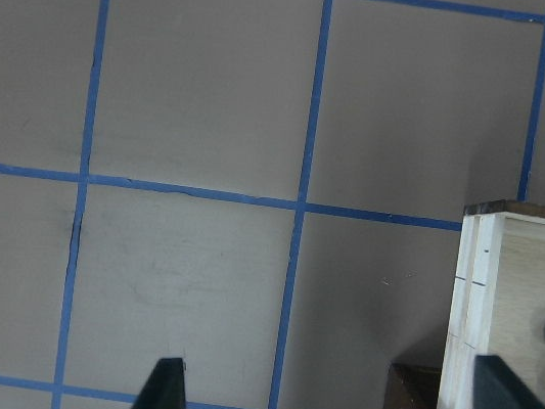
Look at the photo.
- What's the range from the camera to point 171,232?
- 52.9 cm
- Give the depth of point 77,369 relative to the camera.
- 54.0 cm
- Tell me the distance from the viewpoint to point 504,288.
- 40.7 cm
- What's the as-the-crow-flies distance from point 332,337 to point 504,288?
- 19.7 cm
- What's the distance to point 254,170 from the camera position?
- 52.2 cm
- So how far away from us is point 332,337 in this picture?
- 52.9 cm
